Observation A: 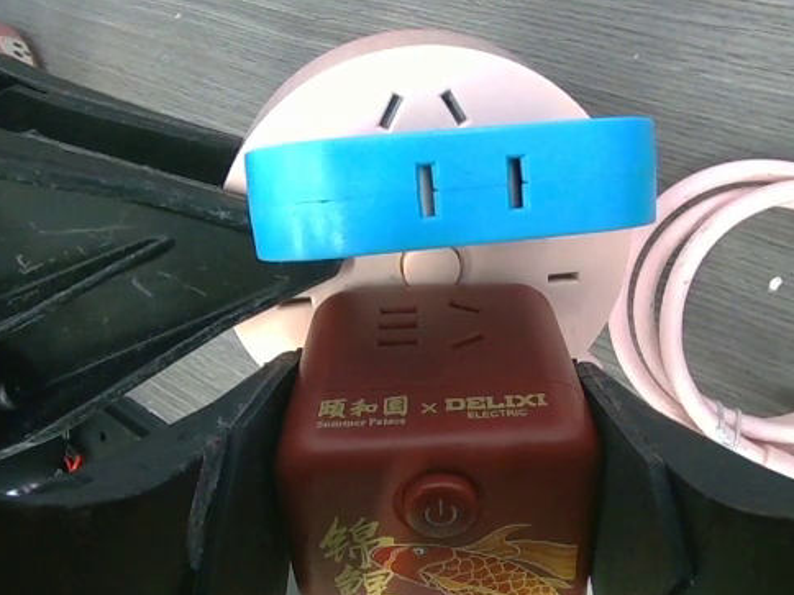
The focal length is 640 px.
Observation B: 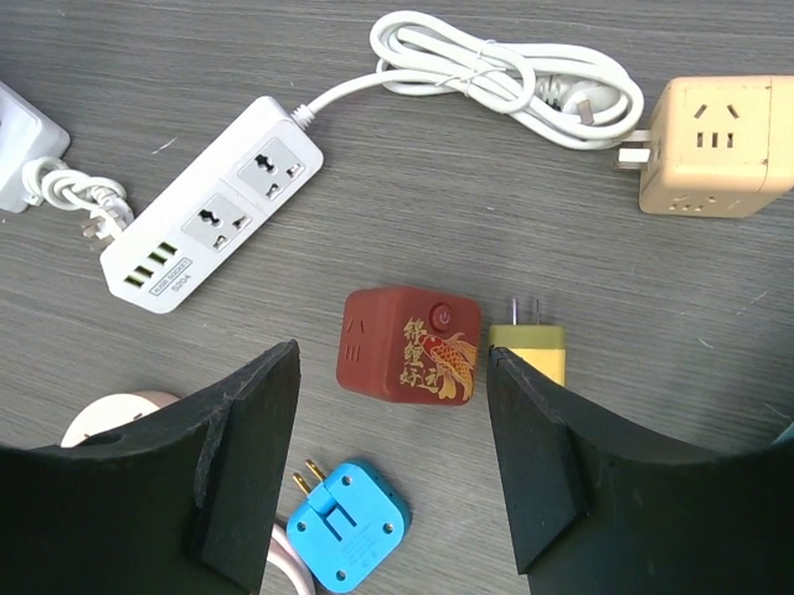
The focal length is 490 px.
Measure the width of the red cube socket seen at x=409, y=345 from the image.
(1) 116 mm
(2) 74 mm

(2)

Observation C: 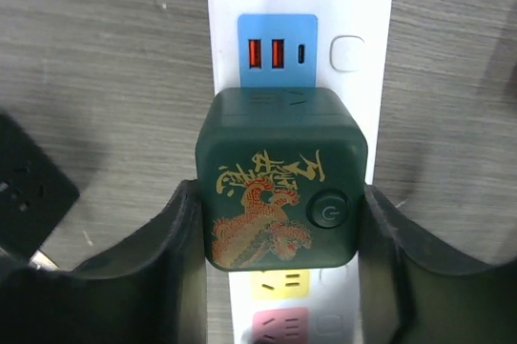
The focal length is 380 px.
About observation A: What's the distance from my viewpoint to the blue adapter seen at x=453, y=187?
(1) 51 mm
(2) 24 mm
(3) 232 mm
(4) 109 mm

(4)

